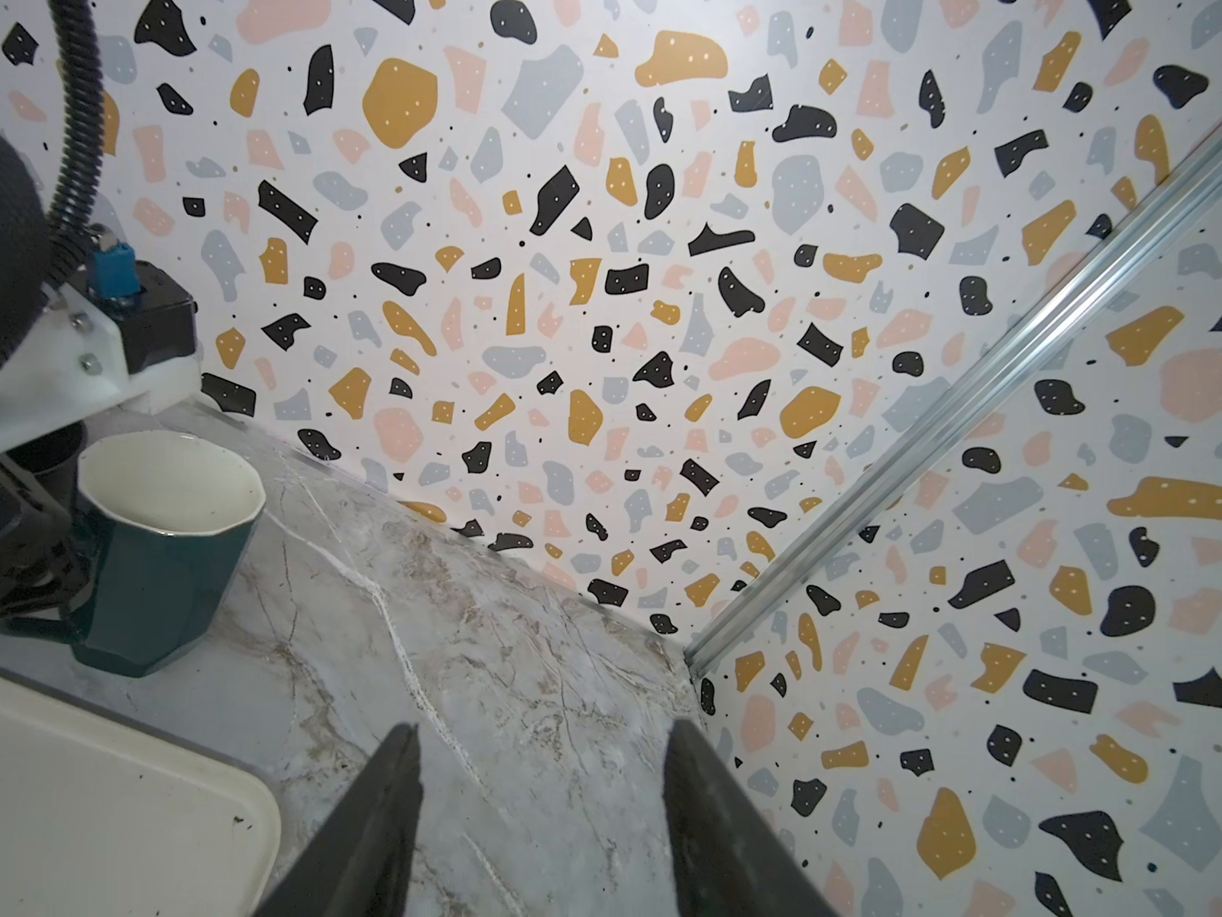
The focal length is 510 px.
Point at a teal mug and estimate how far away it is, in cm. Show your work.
Location: (170, 498)
Edge pixels: (85, 664), (192, 436)
Size in the image = sqrt((192 - 85)**2 + (664 - 436)**2) = 252 px
True size ~ 14.0 cm
Depth = focal length * true size / size in the image = 510 * 14.0 / 252 = 28.3 cm
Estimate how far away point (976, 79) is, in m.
0.445
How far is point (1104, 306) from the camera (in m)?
0.509
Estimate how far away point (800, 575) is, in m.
0.660
